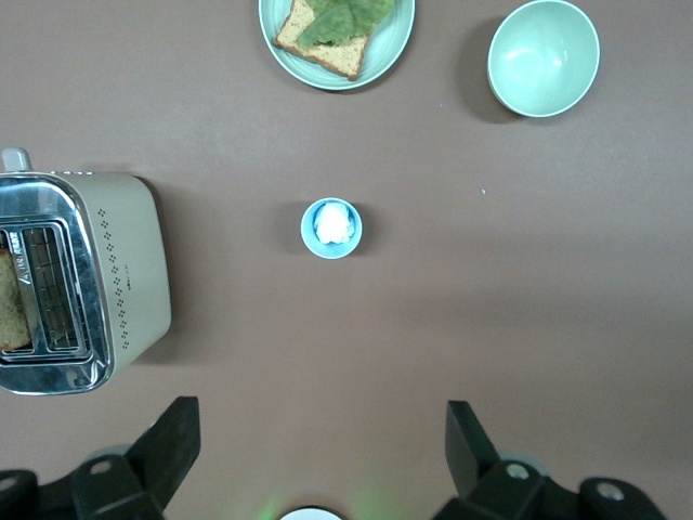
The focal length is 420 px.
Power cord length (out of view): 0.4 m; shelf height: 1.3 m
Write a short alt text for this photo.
A robot gripper hovers over a table with a toaster, an open sandwich on a plate and small bowls.
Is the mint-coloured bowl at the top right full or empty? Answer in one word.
Empty
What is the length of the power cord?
0.4 m
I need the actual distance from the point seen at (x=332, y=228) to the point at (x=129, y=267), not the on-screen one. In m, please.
0.261
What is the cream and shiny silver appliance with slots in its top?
A toaster
